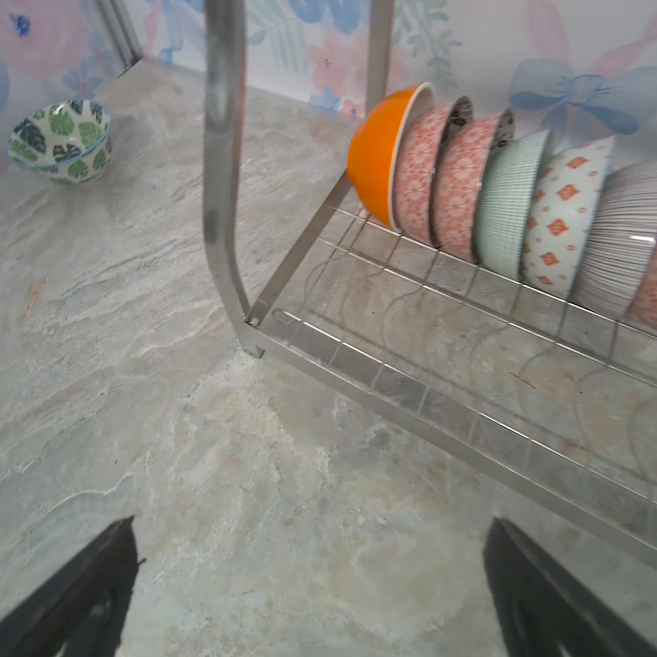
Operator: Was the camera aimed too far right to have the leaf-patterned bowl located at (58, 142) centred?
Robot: yes
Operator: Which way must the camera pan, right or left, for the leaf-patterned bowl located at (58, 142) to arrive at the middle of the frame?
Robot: left
